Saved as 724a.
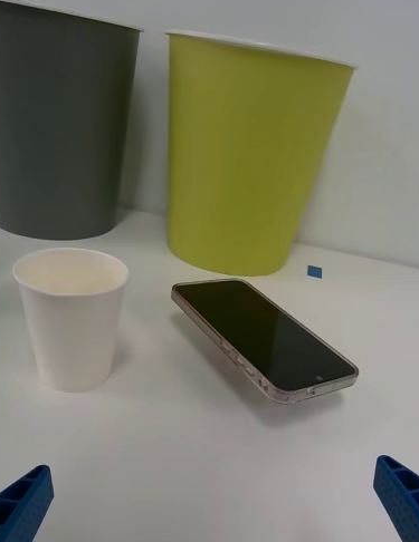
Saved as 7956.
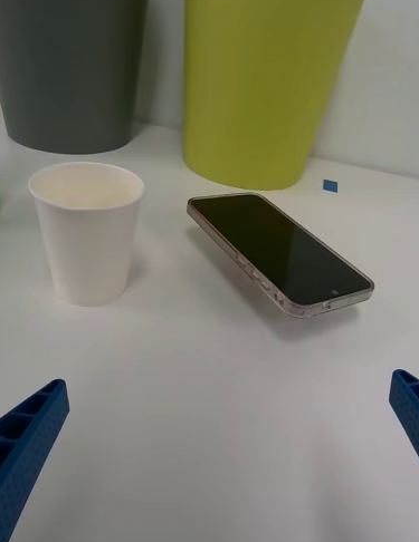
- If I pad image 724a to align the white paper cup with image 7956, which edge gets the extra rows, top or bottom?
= bottom
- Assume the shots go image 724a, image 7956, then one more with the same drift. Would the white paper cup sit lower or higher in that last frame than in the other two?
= higher
